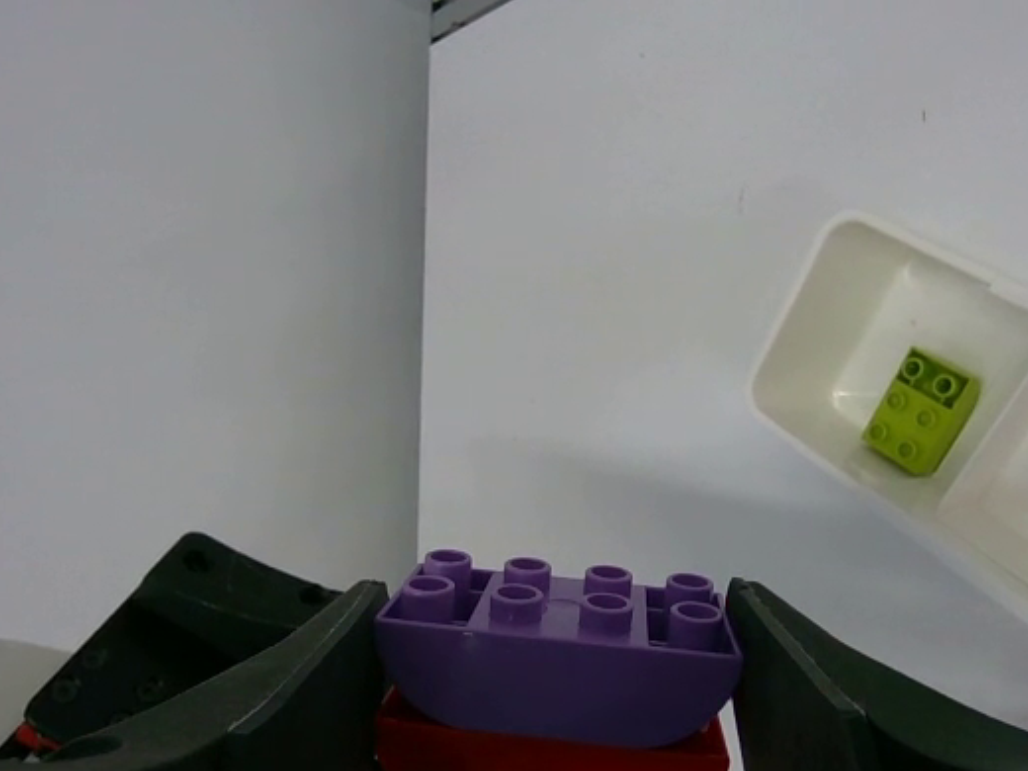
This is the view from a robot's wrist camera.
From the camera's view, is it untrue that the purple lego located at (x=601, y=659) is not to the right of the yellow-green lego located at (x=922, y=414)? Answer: no
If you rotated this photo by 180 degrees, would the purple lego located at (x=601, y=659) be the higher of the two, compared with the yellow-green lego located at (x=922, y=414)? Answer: yes
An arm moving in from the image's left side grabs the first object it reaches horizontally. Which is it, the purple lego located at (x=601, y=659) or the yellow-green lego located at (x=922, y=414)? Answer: the purple lego
